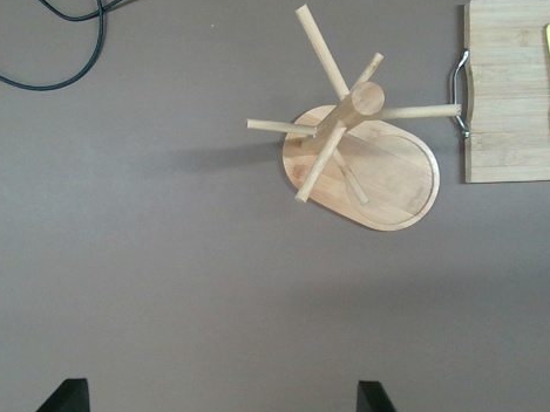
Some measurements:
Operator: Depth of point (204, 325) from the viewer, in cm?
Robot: 61.7 cm
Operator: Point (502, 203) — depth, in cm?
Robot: 64.6 cm
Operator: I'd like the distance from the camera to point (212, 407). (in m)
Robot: 0.618 m
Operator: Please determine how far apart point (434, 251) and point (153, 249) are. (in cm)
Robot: 38.9 cm
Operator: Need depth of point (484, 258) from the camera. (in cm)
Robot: 64.5 cm
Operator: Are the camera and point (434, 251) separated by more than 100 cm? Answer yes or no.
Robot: no
